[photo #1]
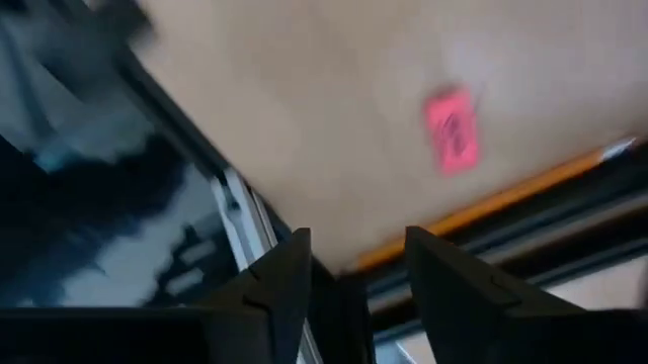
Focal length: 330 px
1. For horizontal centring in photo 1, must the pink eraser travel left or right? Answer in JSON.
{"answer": "left"}
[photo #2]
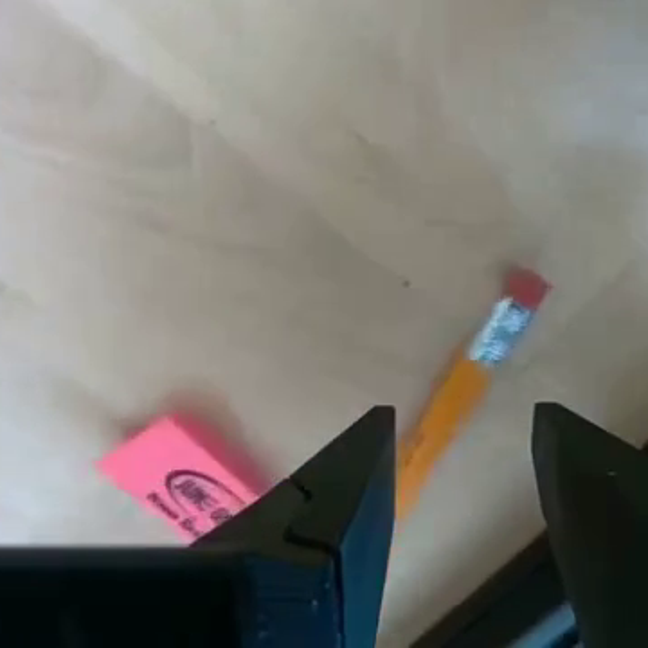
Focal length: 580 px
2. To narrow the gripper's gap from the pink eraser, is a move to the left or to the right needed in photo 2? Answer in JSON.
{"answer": "left"}
